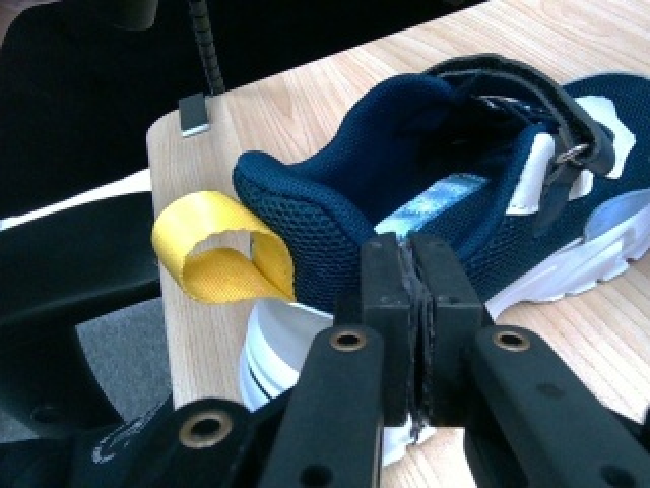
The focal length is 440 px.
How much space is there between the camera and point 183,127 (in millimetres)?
331

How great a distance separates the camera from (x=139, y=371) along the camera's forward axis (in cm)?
97.7

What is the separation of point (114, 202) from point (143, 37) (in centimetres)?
71.0

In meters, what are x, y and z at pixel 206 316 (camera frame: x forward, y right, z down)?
(0.218, -0.056, 0.035)

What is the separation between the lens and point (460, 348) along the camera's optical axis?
0.238 feet

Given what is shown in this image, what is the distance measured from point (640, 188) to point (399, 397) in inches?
5.68

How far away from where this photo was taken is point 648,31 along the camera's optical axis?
290mm

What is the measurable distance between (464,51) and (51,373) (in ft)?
1.298

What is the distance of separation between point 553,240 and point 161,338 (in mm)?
1003

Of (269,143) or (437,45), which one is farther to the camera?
(437,45)

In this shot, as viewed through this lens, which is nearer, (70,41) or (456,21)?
(456,21)

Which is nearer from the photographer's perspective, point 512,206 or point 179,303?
point 512,206

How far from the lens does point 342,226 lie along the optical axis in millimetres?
95

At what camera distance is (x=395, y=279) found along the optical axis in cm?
8.0

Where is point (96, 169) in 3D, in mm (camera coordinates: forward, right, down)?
(1039, -511, -167)

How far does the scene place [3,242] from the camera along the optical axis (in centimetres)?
30.6

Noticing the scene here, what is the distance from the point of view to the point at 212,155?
30.3 cm

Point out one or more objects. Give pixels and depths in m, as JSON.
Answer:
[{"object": "sneaker", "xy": [504, 184], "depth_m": 0.115}]
